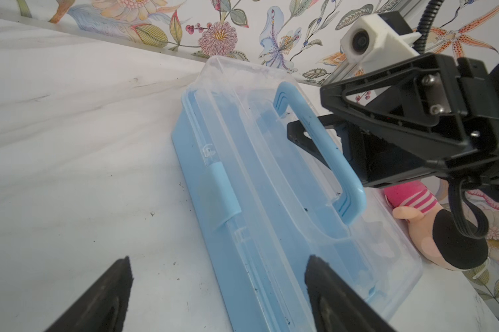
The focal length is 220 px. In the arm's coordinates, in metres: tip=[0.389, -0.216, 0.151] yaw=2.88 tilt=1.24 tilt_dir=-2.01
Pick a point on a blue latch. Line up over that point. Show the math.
Blue latch: pixel (220, 192)
Spot straight below the gripper: (141, 317)
Gap right in the picture ≈ 0.036 m
Gap up in the picture ≈ 0.080 m
Picture right, in the arm's axes = (cos(yaw), sin(yaw)) = (cos(2.88), sin(2.88)) = (-0.966, 0.259)
Picture up, in the arm's axes = (-sin(yaw), cos(yaw)) = (-0.259, -0.966)
Move = gap right × picture right + gap up × picture up = 0.036 × (-0.966, 0.259) + 0.080 × (-0.259, -0.966) = (-0.055, -0.068) m
Target = tip + move = (0.389, -0.216) + (-0.055, -0.068) = (0.334, -0.284) m
Length of the move = √((-0.055)² + (-0.068)²) = 0.087 m
Lined up before the move (within 0.02 m)? 0.087 ≥ 0.02, so no
